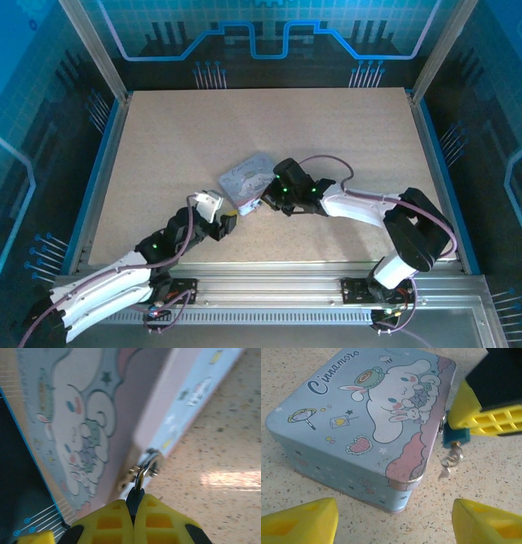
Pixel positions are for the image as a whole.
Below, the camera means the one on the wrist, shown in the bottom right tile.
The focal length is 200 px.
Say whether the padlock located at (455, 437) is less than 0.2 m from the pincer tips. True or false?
true
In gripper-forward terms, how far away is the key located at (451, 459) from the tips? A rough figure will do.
~9 cm
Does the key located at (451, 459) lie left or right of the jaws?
right
